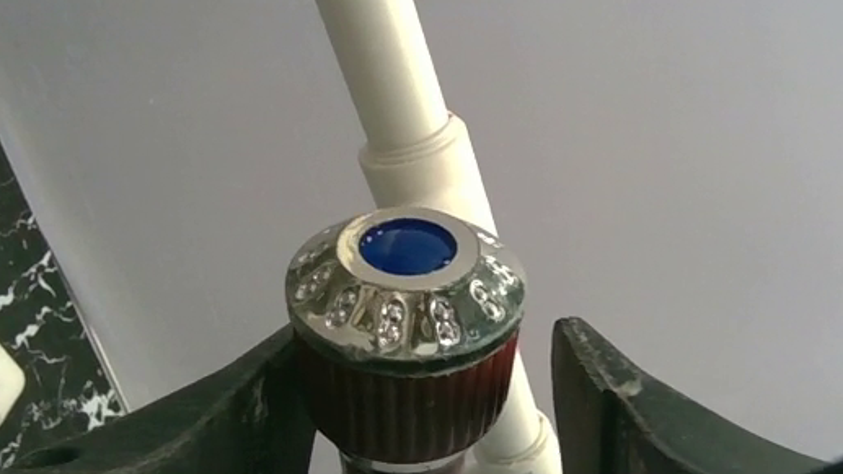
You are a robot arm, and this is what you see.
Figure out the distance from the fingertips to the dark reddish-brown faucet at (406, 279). Around 4.4 cm
